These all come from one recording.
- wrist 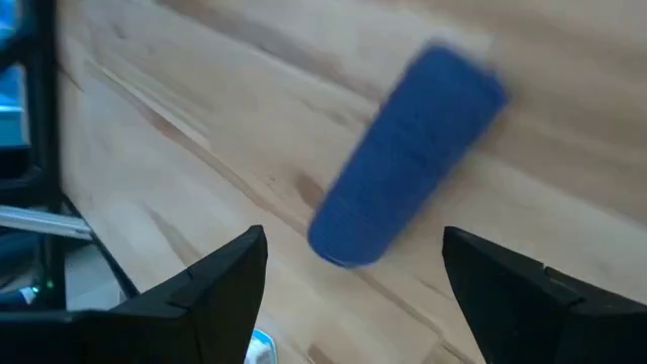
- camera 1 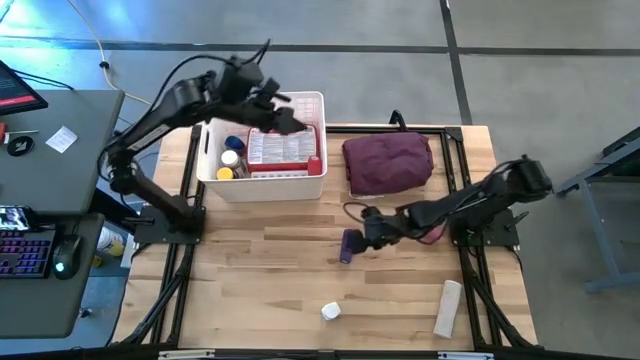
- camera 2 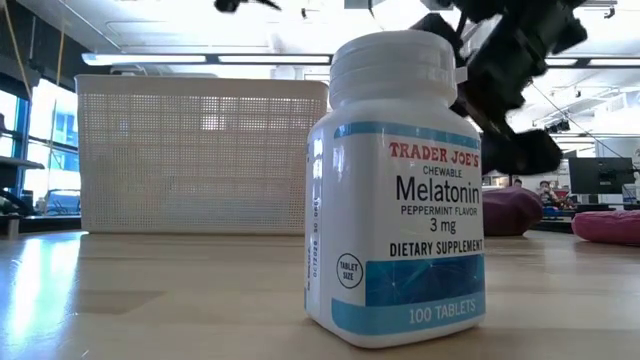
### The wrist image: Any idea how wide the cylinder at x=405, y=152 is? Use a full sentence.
Measured across, the cylinder at x=405, y=152 comes to 1.4 inches.

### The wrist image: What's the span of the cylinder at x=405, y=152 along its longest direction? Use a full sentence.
The overall length of the cylinder at x=405, y=152 works out to 4.1 inches.

